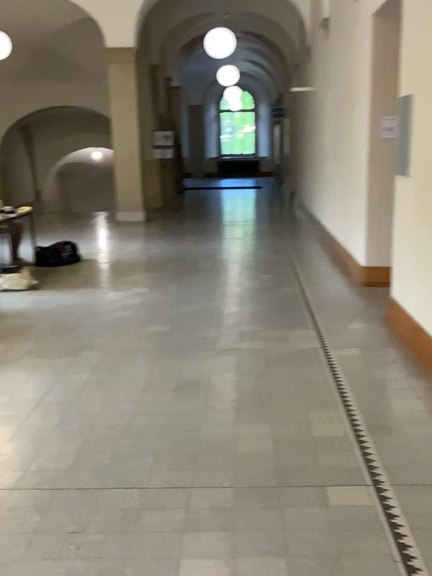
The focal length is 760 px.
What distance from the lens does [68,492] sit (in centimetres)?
336

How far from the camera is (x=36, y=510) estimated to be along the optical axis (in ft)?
10.5

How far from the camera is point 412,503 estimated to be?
10.4 feet

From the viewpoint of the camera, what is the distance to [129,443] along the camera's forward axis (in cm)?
391

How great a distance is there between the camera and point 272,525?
119 inches

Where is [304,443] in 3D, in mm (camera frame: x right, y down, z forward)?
(457, 798, 3873)

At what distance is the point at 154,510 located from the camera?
3176mm

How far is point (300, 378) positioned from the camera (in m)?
4.88

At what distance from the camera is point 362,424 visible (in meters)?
4.10

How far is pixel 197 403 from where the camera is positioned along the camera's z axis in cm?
446
